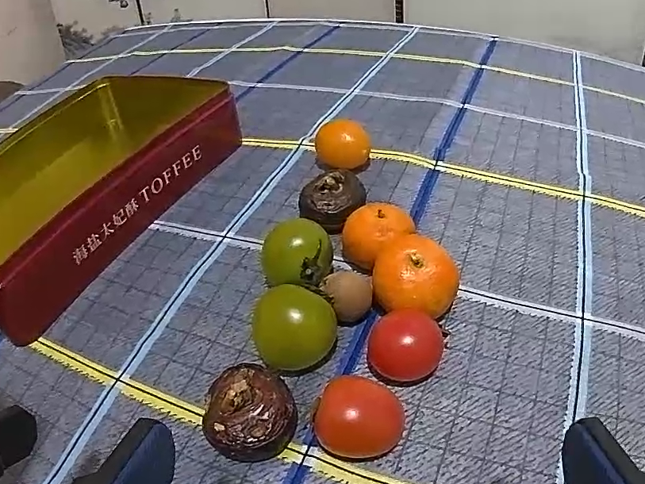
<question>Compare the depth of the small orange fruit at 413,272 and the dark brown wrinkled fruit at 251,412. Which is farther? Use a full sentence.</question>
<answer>Between the small orange fruit at 413,272 and the dark brown wrinkled fruit at 251,412, the one lying at greater depth is the small orange fruit.</answer>
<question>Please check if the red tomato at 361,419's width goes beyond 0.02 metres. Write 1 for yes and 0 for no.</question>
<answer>1</answer>
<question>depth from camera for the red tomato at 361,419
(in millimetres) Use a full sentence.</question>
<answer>The estimated depth of the red tomato at 361,419 from the camera is 171 millimetres.</answer>
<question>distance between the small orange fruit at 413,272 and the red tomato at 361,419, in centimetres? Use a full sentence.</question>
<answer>The Euclidean distance from the small orange fruit at 413,272 to the red tomato at 361,419 measures 7.2 centimetres.</answer>
